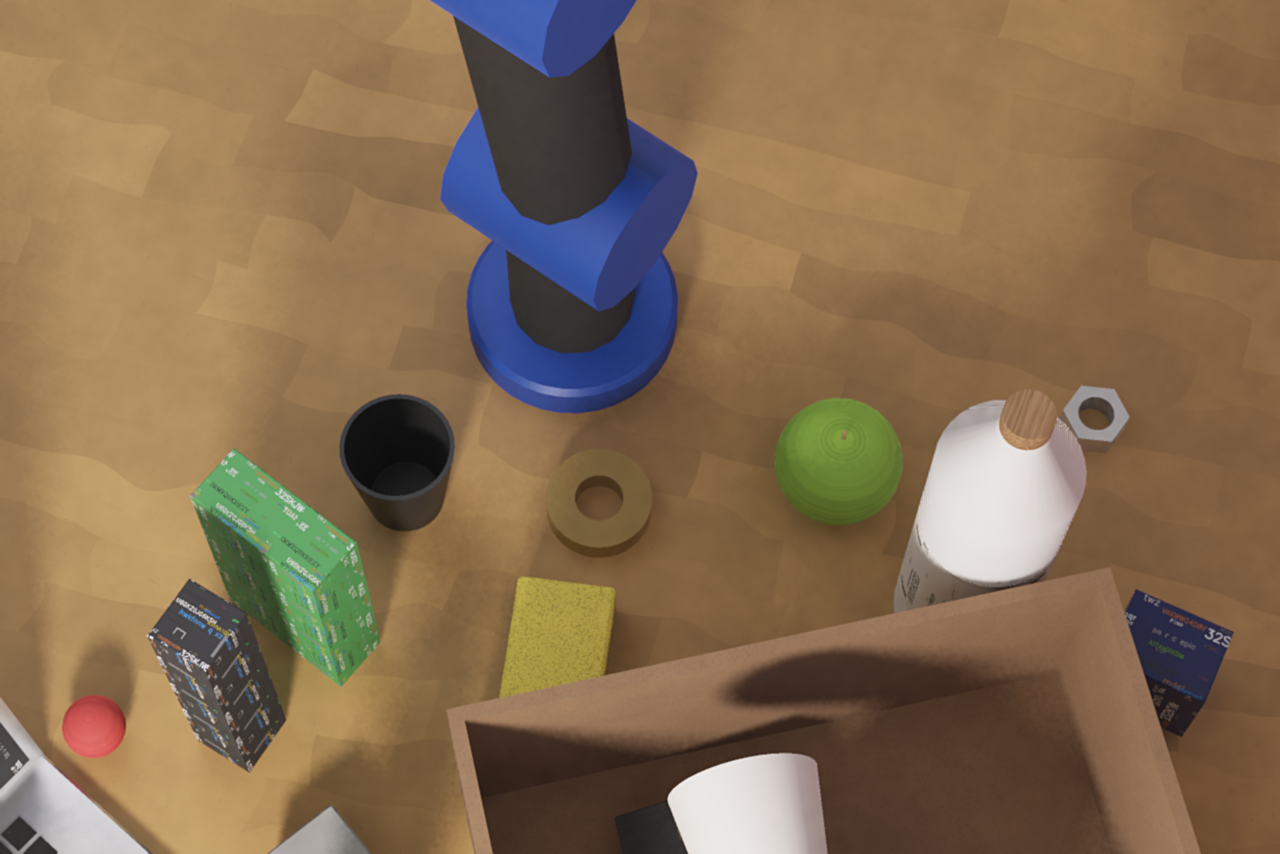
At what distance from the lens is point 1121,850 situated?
1.653 m

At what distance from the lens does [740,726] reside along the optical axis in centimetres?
167.6

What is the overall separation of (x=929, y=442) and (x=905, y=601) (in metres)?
0.140

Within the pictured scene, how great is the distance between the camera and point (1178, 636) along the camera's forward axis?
1664mm

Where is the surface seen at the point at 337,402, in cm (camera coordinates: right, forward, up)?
(-20.4, 180.1, 1.7)

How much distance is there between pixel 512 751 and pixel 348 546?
0.165 metres

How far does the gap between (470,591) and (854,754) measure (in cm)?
27.2

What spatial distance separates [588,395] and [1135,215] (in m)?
0.412

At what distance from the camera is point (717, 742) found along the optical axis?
169.8 centimetres

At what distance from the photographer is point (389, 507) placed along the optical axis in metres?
1.703

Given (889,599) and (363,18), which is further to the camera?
(363,18)

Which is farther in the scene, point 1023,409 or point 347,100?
point 347,100

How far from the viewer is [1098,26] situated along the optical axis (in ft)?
6.319

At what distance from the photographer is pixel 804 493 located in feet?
5.641

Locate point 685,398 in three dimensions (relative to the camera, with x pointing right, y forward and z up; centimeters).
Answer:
(3.1, 180.5, 1.9)

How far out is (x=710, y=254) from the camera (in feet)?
6.067
